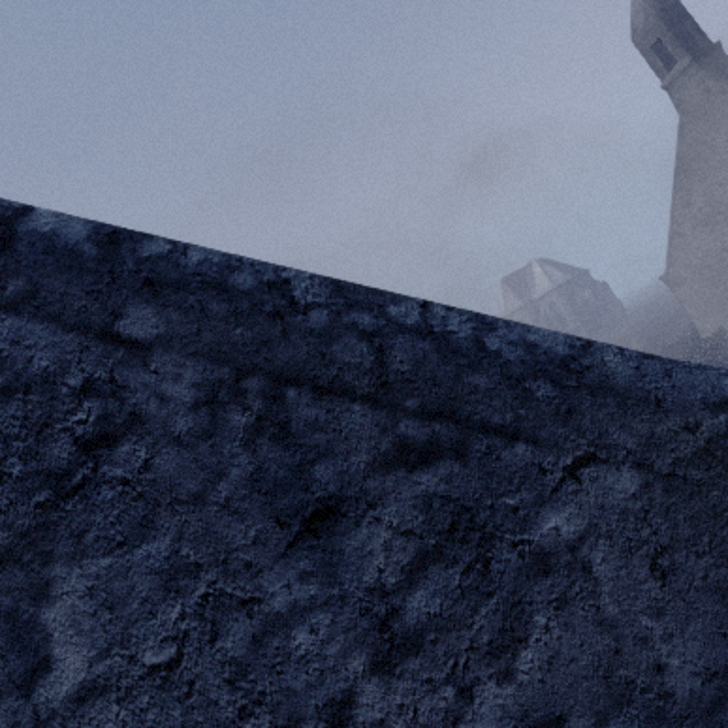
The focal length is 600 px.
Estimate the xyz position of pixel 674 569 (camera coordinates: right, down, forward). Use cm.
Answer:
(69, 45, 143)

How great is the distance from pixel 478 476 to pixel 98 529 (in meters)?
0.87

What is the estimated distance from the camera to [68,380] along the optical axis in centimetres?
141

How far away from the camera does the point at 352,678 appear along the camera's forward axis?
4.46 ft

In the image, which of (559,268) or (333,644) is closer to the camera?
(333,644)

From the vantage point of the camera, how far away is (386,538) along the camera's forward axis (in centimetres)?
140

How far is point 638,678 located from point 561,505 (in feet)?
1.26

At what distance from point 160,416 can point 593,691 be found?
1.13m

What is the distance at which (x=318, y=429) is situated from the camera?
1.42 m

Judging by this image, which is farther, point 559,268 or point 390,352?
point 559,268

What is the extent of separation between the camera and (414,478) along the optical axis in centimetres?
142

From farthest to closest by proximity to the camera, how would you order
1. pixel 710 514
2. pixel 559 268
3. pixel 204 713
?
pixel 559 268, pixel 710 514, pixel 204 713

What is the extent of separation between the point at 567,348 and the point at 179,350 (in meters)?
0.97

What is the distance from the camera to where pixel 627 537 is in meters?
1.43

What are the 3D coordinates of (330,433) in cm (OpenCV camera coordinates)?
(-8, 16, 142)

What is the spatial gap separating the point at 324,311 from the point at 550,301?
252 ft

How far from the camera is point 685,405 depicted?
1.52m

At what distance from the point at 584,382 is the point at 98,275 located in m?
1.24

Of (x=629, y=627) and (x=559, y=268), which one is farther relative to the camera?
(x=559, y=268)

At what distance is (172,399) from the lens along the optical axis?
1415 mm

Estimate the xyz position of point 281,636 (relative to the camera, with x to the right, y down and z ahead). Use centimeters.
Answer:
(-18, 59, 136)

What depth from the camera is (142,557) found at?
136cm

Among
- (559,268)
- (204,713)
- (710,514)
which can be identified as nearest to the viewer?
(204,713)
